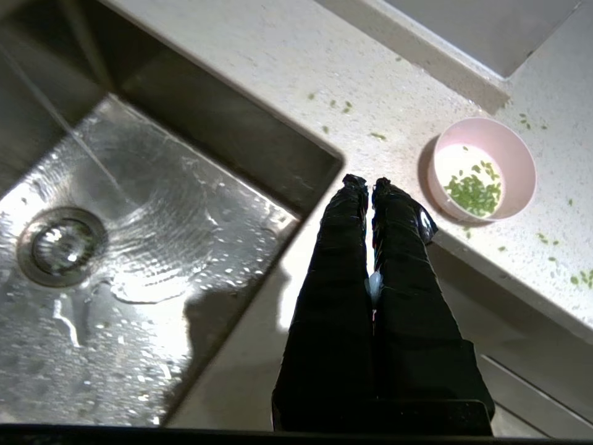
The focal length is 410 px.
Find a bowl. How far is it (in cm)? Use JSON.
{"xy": [480, 150], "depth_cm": 50.3}
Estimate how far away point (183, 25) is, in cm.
47.3
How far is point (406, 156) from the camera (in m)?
0.48
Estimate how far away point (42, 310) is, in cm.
55.6
